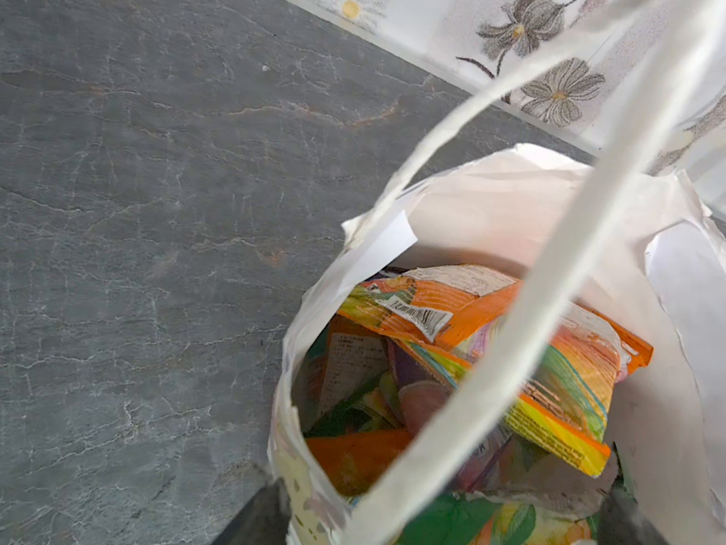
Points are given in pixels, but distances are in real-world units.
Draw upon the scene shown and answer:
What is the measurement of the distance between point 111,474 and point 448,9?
507 millimetres

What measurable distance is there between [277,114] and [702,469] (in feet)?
1.350

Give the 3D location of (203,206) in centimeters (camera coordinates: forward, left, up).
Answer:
(38.9, 12.3, 5.1)

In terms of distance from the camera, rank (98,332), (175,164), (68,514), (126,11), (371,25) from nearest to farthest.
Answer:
(68,514), (98,332), (175,164), (126,11), (371,25)

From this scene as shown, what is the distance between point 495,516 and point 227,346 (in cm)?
24.5

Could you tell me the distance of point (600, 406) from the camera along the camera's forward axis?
0.172 m

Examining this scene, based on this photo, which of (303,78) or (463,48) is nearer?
(303,78)

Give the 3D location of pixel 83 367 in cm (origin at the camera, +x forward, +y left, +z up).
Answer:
(33.0, 17.3, -5.5)

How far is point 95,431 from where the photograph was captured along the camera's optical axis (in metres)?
0.321

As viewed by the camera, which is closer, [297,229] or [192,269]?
[192,269]

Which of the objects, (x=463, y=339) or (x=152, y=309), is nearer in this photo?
(x=463, y=339)

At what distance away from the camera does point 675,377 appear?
23.1cm

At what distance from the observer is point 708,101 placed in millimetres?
532

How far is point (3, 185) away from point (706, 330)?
0.447 metres

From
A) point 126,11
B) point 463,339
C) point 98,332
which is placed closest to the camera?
point 463,339

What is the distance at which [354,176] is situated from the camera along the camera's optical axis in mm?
446

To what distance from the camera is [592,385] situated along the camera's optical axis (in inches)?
7.00

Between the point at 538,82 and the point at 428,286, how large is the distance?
1.501 feet

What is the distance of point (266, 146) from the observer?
1.397 feet

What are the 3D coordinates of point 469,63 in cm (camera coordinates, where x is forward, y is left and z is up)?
(55.7, -13.8, 25.1)

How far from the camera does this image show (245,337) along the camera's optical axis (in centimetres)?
36.6

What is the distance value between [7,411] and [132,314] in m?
0.078

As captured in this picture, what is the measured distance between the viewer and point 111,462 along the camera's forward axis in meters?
0.318
